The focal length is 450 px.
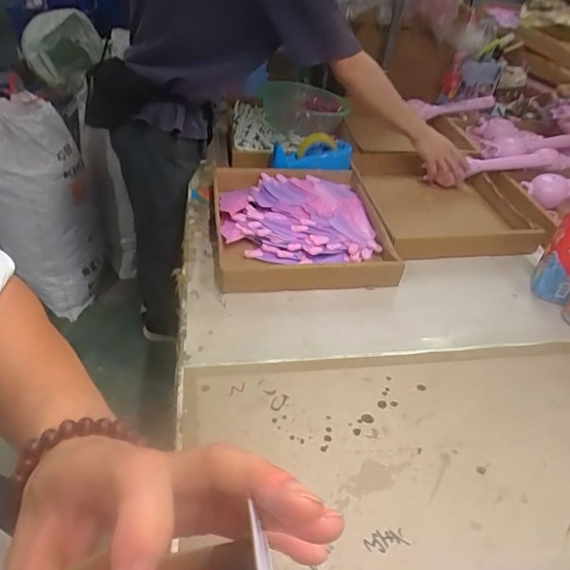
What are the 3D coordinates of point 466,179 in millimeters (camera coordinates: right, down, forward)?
(491, -285, 1225)

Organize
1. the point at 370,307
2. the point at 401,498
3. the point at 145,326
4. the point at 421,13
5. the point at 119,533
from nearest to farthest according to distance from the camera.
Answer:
the point at 119,533
the point at 401,498
the point at 370,307
the point at 421,13
the point at 145,326

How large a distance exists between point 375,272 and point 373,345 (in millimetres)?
155

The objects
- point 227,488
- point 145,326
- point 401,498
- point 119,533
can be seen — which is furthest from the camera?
point 145,326

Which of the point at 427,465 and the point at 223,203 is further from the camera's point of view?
the point at 223,203

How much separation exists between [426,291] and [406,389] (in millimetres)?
269

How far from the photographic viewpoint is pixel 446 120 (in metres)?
1.520

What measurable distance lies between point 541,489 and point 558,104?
1321 mm

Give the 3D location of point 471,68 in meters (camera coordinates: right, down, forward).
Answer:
(0.698, -0.811, 1.697)

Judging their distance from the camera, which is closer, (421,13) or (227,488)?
(227,488)

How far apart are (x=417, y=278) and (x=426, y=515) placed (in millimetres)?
491

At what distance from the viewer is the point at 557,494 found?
0.592m

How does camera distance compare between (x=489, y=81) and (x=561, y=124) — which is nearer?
(x=561, y=124)

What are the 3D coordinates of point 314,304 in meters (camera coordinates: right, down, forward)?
(0.054, 0.036, 0.831)

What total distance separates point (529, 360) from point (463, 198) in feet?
1.763

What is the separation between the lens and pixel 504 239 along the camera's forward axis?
0.992 meters

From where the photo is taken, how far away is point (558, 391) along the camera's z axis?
0.732 m

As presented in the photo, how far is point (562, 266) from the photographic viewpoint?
0.848 meters

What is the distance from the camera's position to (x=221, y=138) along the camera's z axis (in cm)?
141.0

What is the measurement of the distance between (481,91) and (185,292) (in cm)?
153.0

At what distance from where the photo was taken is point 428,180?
1.231m

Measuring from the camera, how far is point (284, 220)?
97.6cm

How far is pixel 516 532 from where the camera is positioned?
0.551 m
